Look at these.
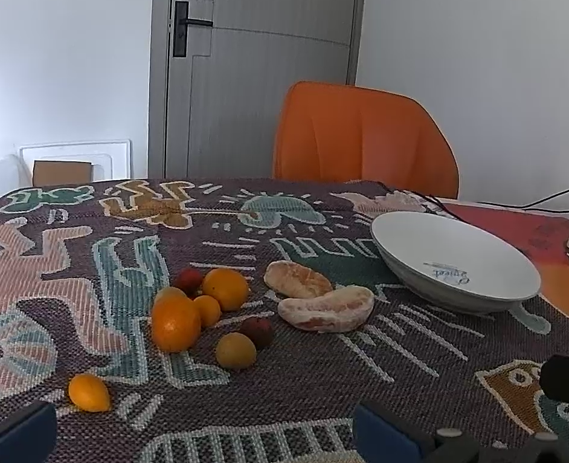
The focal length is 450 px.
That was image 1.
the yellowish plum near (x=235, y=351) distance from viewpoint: 11.5 in
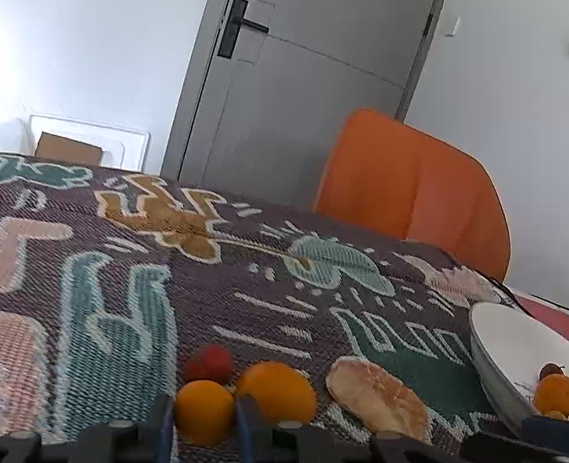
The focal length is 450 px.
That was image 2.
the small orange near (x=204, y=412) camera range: 5.0 in
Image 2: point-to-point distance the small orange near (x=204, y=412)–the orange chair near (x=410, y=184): 31.9 in
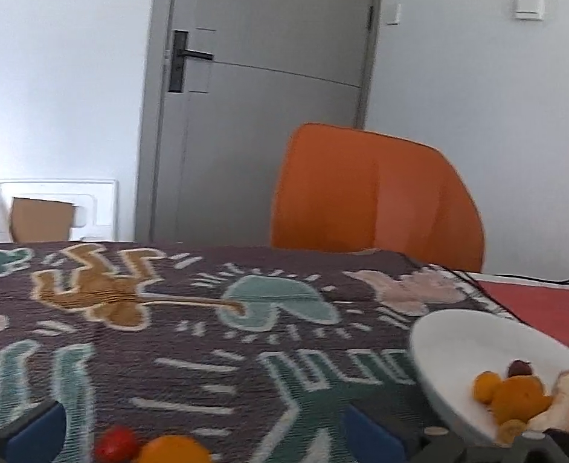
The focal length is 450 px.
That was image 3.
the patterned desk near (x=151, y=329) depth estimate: 12.9 in
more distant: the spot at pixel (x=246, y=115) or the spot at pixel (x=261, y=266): the spot at pixel (x=246, y=115)
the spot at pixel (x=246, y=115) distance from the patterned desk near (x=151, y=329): 56.4 in
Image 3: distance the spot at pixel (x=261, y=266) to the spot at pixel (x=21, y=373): 11.5 in
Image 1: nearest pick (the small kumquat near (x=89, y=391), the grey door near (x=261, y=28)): the small kumquat
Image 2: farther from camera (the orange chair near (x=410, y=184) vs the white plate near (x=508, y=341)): the orange chair
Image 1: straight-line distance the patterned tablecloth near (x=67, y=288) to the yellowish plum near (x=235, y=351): 6.4 in
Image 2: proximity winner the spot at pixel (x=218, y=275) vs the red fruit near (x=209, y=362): the red fruit near (x=209, y=362)
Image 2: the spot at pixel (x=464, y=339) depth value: 14.7 in
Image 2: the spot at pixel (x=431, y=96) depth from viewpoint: 64.9 in
